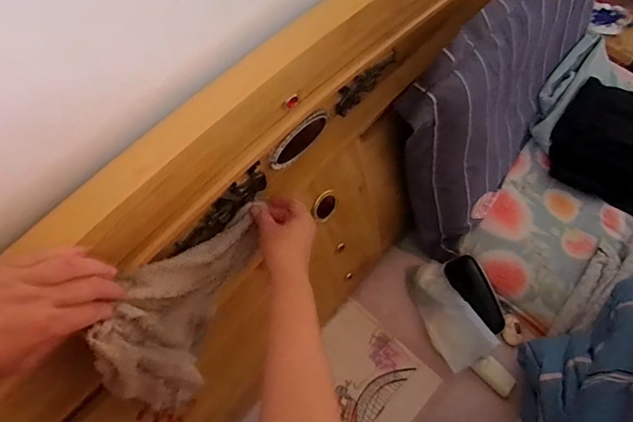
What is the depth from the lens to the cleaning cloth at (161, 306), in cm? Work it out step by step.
Edge pixels: (248, 203), (166, 409)
True size across the view: about 24.0 cm
Size in pixels = sqrt((248 - 166)^2 + (409 - 203)^2) = 222 px
Focal length: about 450 px
Distance from the camera = focal length * true size / size in pixels = 450 * 24.0 / 222 = 48.6 cm
